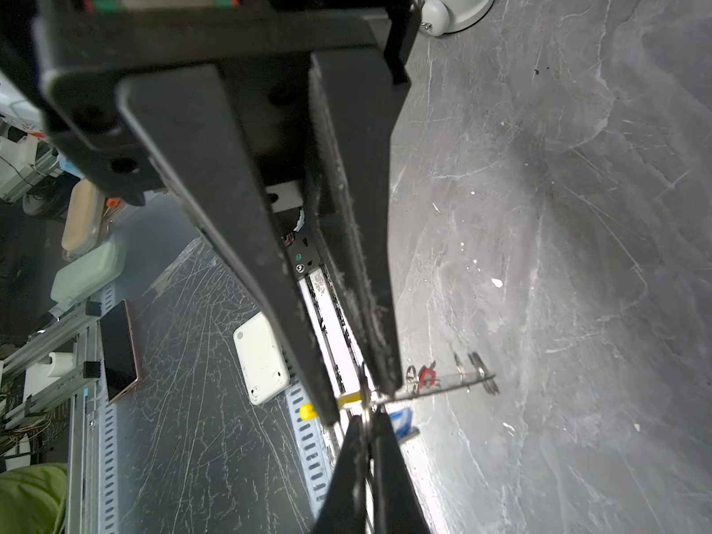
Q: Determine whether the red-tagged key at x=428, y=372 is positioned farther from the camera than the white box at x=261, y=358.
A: No.
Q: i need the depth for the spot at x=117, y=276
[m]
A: Roughly 0.642 meters.
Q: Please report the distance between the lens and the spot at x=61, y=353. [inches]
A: Roughly 25.5 inches.
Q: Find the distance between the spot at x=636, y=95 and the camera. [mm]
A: Roughly 347 millimeters.
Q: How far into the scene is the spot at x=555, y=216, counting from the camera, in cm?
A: Roughly 35.1 centimeters.
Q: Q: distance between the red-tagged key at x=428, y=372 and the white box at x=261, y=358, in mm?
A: Roughly 228 millimeters.
